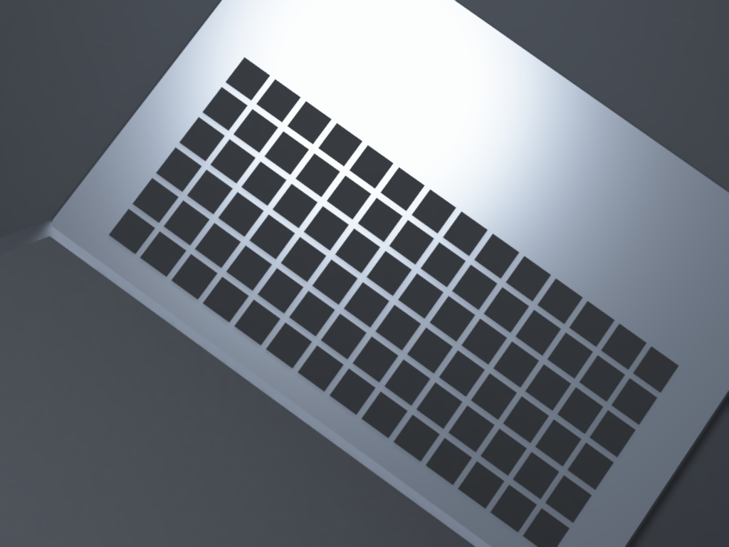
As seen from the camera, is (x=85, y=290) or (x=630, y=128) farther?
(x=630, y=128)

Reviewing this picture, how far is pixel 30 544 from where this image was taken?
0.254 metres

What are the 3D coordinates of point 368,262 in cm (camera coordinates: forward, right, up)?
(41.0, 0.2, 0.5)

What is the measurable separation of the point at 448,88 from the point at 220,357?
0.174m

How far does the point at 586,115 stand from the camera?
0.421 m

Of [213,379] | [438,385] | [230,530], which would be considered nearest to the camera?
[230,530]

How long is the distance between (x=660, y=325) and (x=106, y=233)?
0.903ft

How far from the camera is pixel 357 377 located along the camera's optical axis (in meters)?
0.405

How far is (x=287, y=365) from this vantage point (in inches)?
15.97

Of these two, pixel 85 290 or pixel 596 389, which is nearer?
pixel 85 290

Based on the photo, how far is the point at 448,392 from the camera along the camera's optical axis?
0.405 meters

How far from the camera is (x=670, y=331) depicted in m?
0.411

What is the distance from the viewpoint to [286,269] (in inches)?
16.15

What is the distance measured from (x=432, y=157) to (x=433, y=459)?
14.8cm

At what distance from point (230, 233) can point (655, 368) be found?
0.218m

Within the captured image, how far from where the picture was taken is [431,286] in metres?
0.410

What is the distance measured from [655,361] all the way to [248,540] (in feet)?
0.713

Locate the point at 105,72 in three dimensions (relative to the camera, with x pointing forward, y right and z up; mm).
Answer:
(430, -133, 103)

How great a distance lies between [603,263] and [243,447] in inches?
7.72

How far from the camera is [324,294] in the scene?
0.409 m

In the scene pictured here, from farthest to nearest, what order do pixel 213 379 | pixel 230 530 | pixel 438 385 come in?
pixel 438 385 → pixel 213 379 → pixel 230 530

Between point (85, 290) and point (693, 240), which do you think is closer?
point (85, 290)

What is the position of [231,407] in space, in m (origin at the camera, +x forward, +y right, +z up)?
(0.371, -0.059, -0.059)
